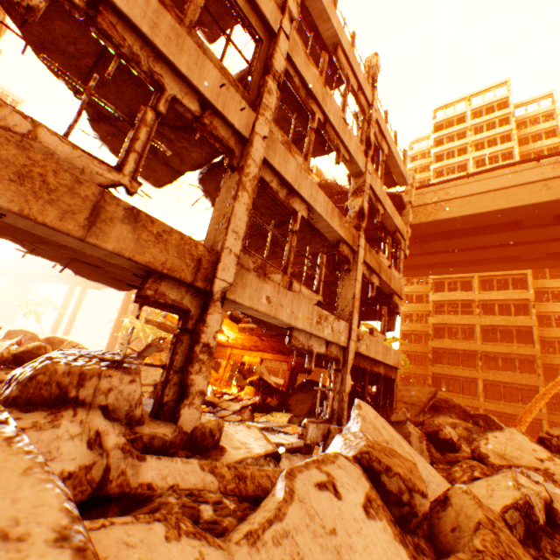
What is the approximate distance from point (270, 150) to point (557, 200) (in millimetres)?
21785

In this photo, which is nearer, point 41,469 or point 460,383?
point 41,469

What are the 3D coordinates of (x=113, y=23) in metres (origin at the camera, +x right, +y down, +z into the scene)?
(-2.14, -3.30, 3.60)

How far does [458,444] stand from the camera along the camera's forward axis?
29.0 feet

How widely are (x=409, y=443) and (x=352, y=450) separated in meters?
3.60

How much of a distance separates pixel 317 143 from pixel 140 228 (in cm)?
736

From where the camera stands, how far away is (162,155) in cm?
654

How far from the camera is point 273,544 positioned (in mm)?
2482

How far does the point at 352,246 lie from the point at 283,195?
3.32 meters

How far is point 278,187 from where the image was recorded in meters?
6.14

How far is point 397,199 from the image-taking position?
50.2ft

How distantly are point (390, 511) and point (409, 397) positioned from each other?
1162cm

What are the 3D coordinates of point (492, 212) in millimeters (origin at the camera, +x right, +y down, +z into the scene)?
(15180, -4851, 20031)

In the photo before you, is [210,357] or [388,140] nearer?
[210,357]

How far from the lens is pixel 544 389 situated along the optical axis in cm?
1283

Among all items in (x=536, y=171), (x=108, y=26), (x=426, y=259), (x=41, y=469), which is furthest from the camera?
(x=426, y=259)

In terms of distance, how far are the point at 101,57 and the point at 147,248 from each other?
3.60m

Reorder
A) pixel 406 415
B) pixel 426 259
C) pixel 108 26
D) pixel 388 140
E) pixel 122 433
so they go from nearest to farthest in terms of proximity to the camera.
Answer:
pixel 122 433 → pixel 108 26 → pixel 406 415 → pixel 388 140 → pixel 426 259

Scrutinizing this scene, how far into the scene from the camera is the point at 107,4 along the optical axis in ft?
11.7

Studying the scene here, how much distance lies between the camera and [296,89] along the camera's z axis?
6992 mm

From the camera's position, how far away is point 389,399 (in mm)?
11109

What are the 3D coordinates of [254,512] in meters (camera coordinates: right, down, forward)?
(-0.27, 2.43, 2.93)

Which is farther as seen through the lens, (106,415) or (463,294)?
(463,294)
